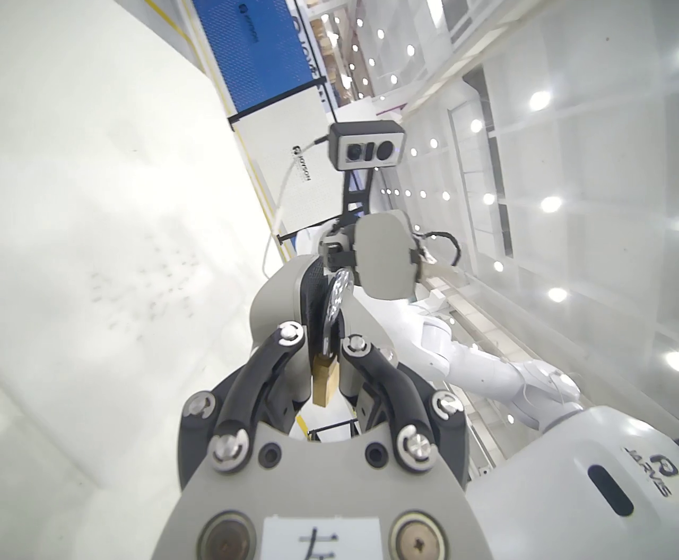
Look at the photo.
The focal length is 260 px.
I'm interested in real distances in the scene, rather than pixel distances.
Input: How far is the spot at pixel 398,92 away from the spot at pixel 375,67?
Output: 1.05 metres.
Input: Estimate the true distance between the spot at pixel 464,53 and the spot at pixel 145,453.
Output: 6.26 metres.
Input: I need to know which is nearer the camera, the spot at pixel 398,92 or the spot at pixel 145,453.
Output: The spot at pixel 145,453.
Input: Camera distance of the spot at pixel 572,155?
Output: 3.67 metres.
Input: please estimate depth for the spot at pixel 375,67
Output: 6.02 metres.
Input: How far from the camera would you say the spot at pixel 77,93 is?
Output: 0.19 metres.
